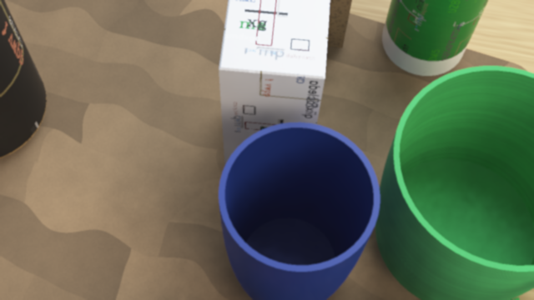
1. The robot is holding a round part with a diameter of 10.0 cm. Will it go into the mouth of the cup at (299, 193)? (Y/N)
N
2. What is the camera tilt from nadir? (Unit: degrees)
26
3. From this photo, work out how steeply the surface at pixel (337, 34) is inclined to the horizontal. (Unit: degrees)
90
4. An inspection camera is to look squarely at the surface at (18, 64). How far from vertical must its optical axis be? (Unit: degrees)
90
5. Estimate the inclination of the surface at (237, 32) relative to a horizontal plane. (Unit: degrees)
0
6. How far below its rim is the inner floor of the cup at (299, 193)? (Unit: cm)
8.6
